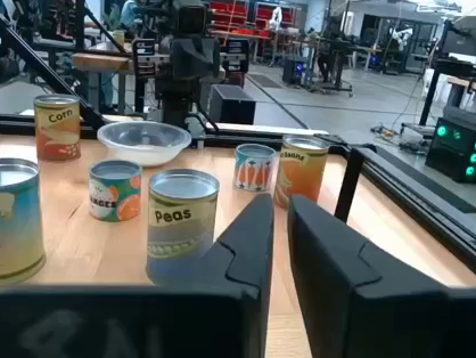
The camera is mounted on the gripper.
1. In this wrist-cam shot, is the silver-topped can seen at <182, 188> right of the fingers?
no
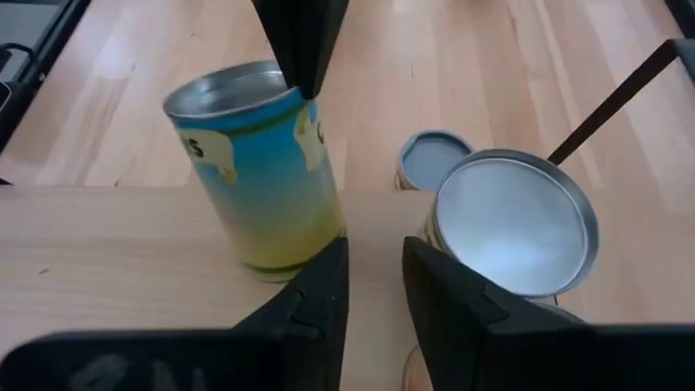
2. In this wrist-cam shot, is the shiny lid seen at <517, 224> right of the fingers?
yes
